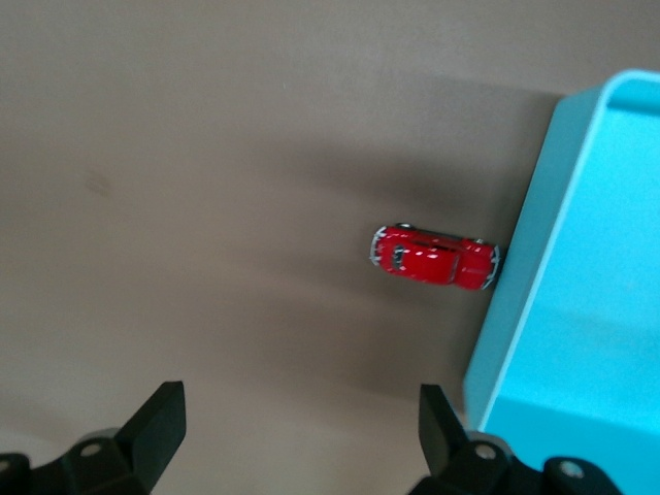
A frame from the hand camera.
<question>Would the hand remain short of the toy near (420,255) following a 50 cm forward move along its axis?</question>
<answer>Nope.</answer>
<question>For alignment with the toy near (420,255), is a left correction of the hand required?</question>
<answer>Nope.</answer>
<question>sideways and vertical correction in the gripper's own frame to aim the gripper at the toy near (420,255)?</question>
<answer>Right by 9.0 cm, then up by 3.2 cm.</answer>
